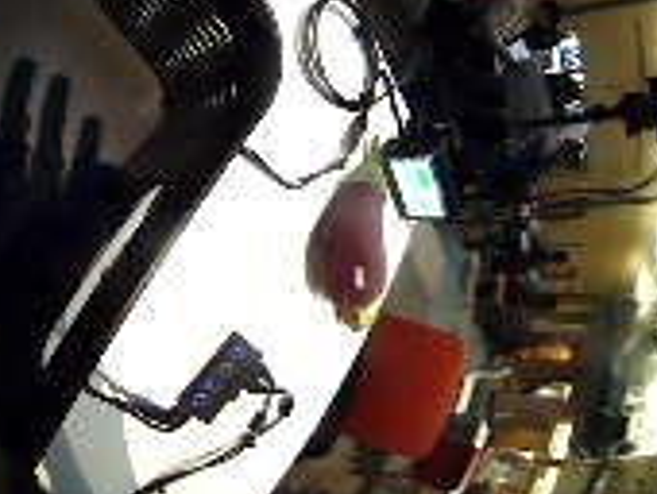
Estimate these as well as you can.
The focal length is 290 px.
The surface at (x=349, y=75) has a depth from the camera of 14 in.
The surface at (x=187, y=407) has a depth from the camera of 10 in.
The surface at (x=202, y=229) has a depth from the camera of 10 in.
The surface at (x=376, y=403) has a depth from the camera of 31 in.
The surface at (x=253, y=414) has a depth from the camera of 13 in.
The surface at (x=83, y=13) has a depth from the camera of 5 in.
